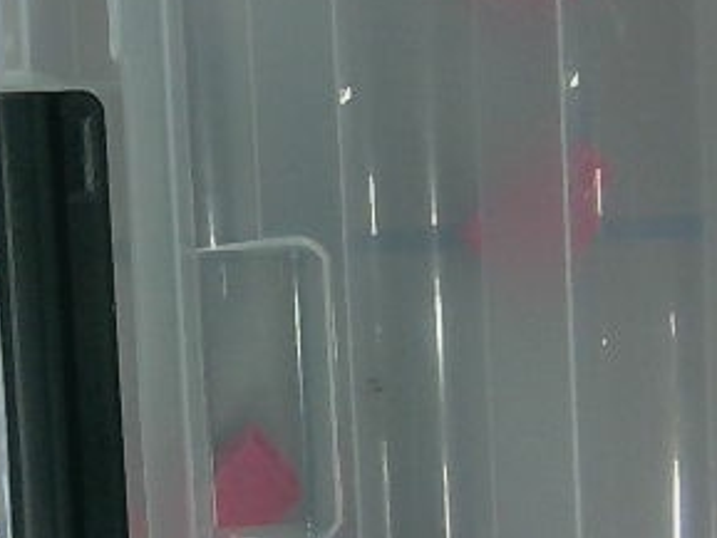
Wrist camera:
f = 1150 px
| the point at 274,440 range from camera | 0.486 meters |
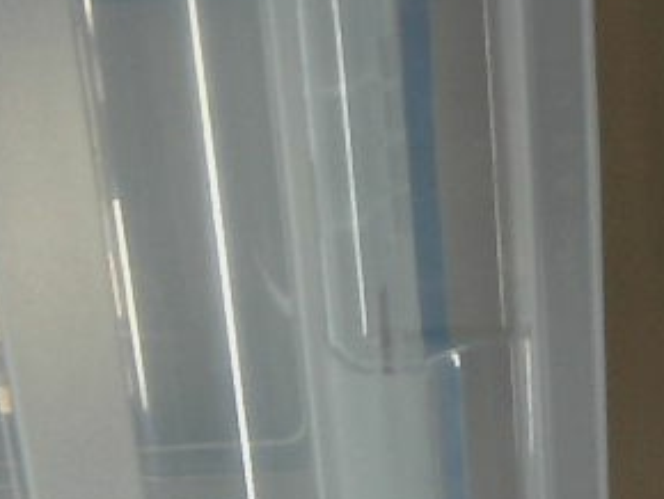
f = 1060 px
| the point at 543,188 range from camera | 0.231 meters |
